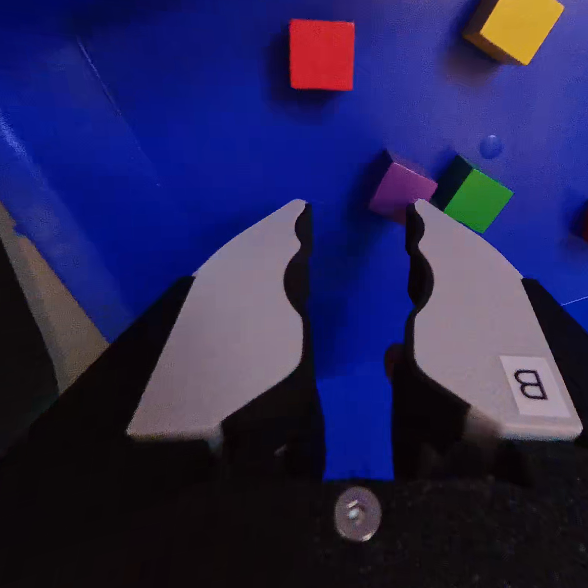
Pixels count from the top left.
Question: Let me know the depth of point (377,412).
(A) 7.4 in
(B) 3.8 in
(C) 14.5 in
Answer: A

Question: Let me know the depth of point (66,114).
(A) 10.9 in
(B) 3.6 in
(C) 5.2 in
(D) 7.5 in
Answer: C

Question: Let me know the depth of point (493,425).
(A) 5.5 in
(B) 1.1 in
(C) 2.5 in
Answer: C

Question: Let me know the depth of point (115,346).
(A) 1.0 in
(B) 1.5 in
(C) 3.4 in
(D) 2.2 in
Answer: C

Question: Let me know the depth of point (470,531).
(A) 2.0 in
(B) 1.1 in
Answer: A

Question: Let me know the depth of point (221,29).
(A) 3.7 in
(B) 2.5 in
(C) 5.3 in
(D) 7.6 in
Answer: C

